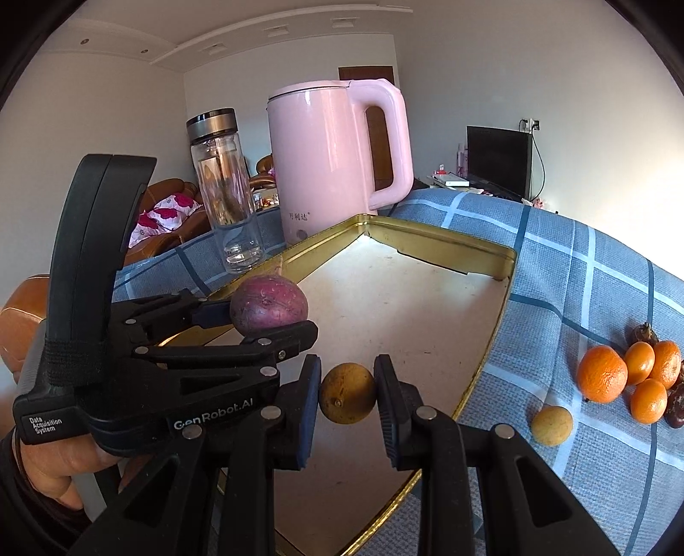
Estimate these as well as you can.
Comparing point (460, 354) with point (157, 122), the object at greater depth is point (157, 122).
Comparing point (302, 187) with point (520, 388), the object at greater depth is point (302, 187).
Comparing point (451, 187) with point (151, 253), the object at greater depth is point (451, 187).
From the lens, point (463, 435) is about 69 millimeters away.
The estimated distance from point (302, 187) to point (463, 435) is 301 millimeters.
